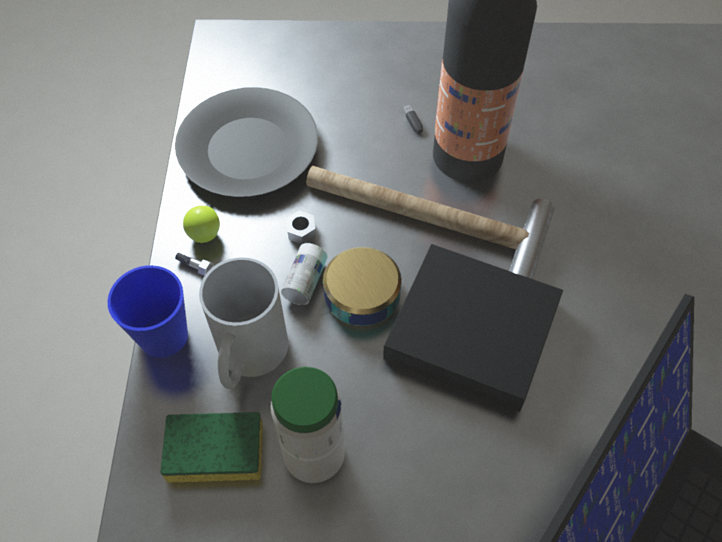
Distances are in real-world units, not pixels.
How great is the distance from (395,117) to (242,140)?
0.197 meters

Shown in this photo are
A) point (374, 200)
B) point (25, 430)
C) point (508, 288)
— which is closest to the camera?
point (508, 288)

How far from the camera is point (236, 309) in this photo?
0.857 metres

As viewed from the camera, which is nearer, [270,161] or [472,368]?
[472,368]

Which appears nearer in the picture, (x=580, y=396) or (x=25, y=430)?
(x=580, y=396)

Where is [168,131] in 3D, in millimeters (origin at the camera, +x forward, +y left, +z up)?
(1986, 476, 346)

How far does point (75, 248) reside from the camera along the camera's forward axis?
180.3 centimetres

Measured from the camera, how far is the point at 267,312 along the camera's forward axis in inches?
29.54

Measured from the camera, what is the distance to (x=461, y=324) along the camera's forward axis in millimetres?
835

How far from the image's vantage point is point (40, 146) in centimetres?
196.3

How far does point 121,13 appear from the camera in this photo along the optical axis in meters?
2.214

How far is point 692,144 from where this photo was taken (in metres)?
1.004

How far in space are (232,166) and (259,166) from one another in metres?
0.033

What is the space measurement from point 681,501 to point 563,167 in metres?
0.417

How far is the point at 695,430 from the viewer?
0.807 metres

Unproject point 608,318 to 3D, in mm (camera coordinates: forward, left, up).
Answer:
(874, -269, -52)

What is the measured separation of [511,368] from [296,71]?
0.511 metres
